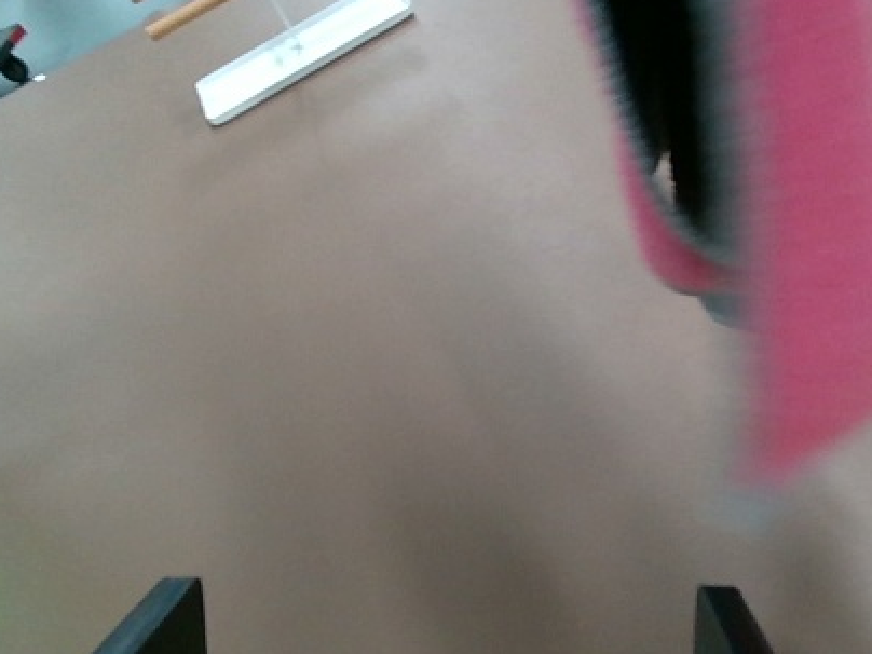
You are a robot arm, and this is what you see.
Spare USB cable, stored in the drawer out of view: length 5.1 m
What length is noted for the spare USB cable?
5.1 m
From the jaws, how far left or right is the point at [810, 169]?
right: 2.7 inches
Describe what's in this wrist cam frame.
A plain brown surface with a blurry pink and dark object at the right, a white rectangular piece and a wooden rod near the top left, and two dark gripper tips at the bottom edge.
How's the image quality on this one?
It's soft overall, with obvious blur on the object at the right.
